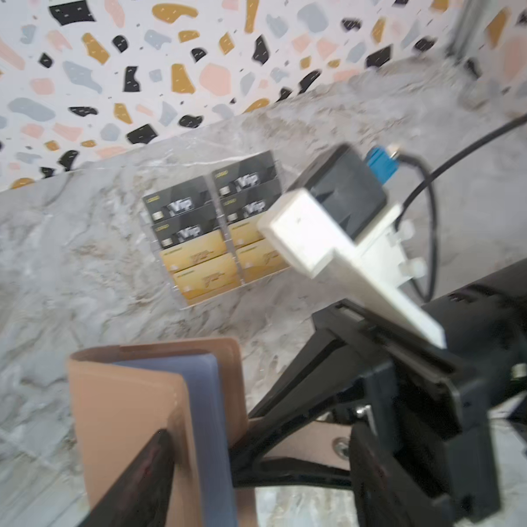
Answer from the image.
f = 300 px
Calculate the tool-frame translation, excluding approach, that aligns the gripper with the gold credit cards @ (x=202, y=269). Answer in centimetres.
8.1 centimetres left, 9.2 centimetres down.
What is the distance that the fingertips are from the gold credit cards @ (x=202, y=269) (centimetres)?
33.0 centimetres.
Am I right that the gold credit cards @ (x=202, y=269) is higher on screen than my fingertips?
Yes.
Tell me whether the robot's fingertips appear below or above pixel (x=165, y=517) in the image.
Above.
